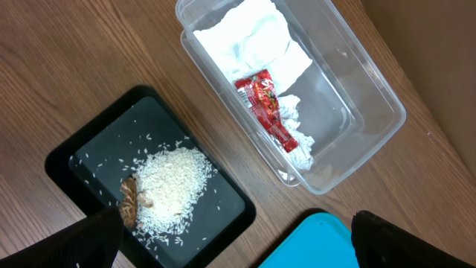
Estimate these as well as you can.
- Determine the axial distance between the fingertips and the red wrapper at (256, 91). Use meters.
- 0.30m
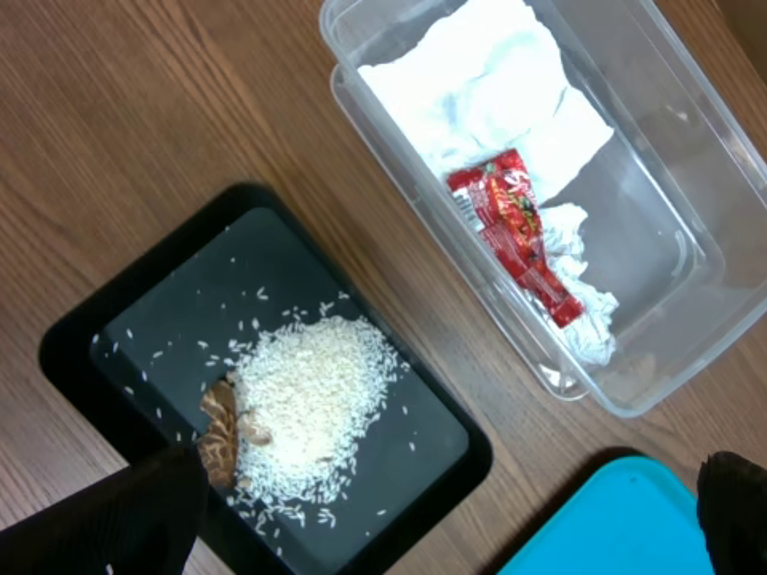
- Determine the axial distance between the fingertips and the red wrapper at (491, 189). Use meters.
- 0.30m
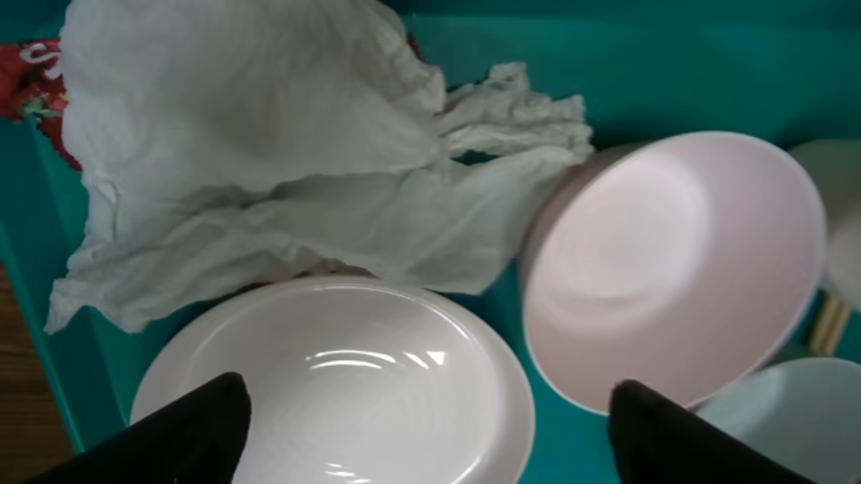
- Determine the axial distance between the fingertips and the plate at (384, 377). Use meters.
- 0.09m
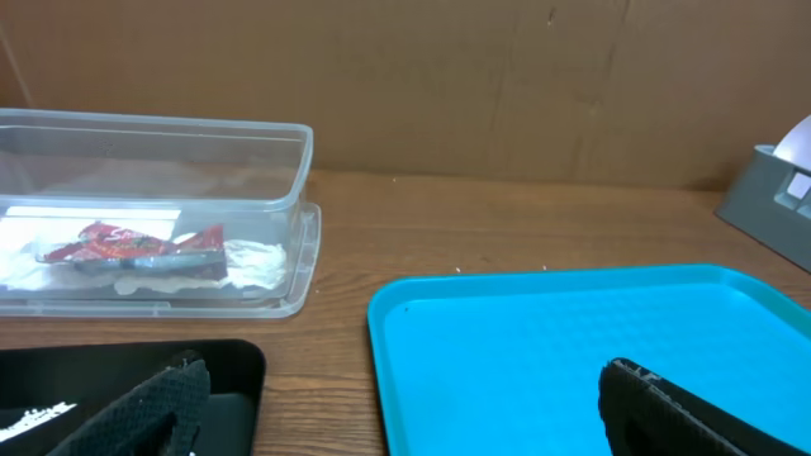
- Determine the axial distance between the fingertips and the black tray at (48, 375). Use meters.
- 0.11m
